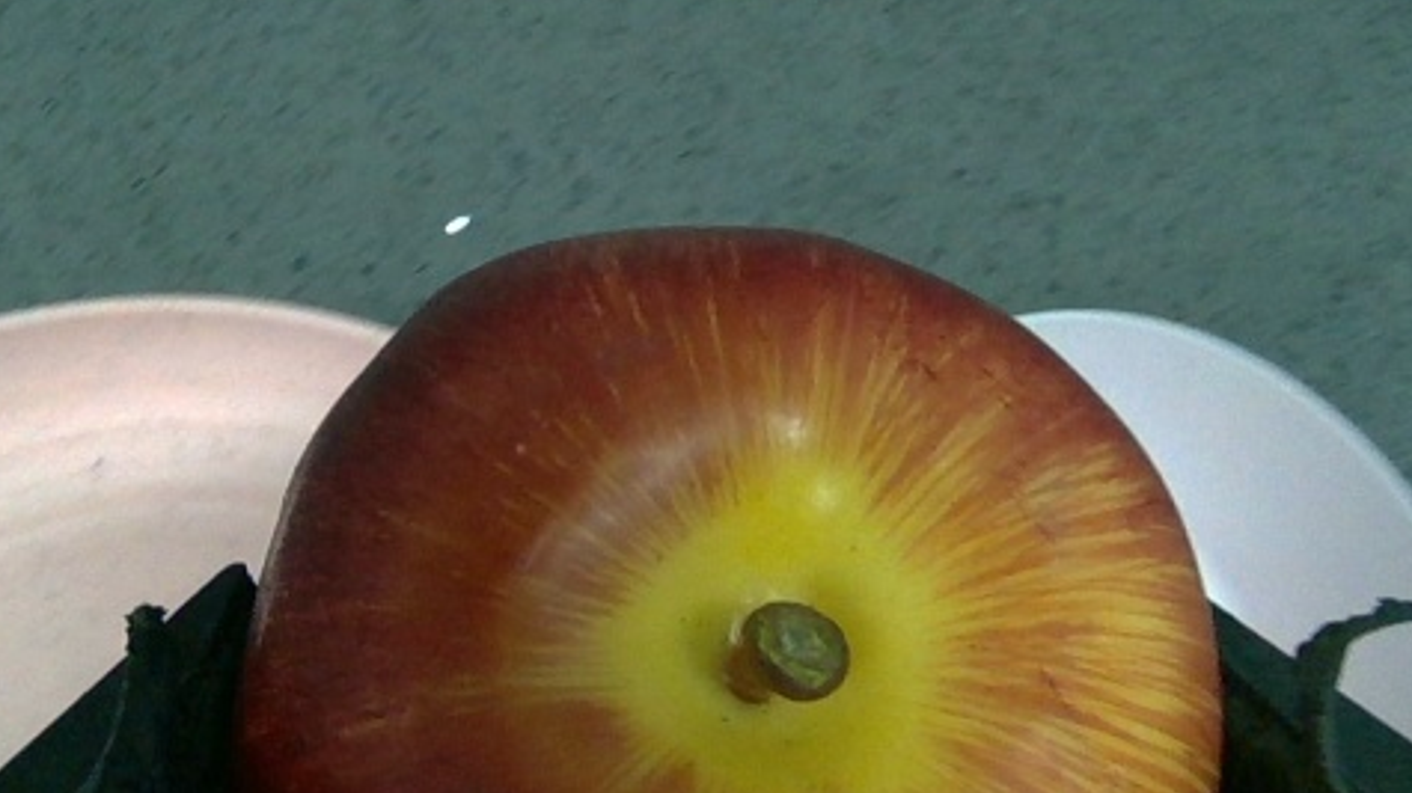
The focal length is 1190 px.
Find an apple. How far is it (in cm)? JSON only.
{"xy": [729, 726], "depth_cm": 7.4}
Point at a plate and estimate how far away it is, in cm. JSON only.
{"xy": [1309, 530], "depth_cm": 21.6}
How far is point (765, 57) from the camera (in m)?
0.298
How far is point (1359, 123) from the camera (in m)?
0.311
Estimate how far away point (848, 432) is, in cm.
8.0
